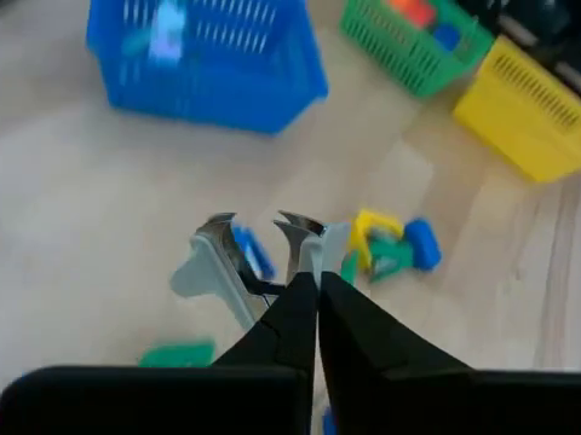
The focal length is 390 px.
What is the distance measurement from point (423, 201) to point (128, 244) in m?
0.247

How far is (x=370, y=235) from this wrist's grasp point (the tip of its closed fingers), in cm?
18.2

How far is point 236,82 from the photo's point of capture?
0.243 metres

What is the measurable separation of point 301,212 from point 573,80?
558 millimetres

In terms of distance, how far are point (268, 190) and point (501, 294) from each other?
0.207m

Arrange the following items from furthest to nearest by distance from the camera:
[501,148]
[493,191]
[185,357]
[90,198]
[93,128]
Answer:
[501,148], [493,191], [93,128], [90,198], [185,357]

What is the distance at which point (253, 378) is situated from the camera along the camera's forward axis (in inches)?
1.35

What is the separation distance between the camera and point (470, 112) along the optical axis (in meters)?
0.427

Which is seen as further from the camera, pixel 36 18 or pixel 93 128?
pixel 36 18

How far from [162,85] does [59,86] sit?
71 mm

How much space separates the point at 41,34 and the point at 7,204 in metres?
0.139

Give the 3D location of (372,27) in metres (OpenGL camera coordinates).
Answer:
(0.084, 0.197, -0.408)

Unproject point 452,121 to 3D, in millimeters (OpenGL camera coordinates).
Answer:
(176, 105, -434)

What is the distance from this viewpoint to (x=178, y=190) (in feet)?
0.804

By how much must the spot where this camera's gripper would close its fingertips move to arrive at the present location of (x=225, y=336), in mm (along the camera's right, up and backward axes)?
(-42, -45, -103)

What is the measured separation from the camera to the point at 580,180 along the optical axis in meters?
0.496

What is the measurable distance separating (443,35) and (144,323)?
38.3cm

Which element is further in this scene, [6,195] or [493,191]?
[493,191]

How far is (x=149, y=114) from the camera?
0.264 metres

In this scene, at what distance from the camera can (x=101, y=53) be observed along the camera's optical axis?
21.1 centimetres

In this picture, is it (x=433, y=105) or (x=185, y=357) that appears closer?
(x=185, y=357)

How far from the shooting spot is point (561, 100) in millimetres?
463

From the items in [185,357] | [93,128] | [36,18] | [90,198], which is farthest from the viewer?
[36,18]

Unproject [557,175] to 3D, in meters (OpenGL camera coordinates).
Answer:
(0.279, 0.044, -0.417)

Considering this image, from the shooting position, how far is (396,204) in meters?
0.330

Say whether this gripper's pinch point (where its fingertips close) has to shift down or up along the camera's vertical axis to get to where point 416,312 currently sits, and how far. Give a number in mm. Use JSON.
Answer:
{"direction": "down", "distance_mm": 46}

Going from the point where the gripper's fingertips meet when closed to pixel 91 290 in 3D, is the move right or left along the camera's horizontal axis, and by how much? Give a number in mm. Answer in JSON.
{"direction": "left", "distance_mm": 108}
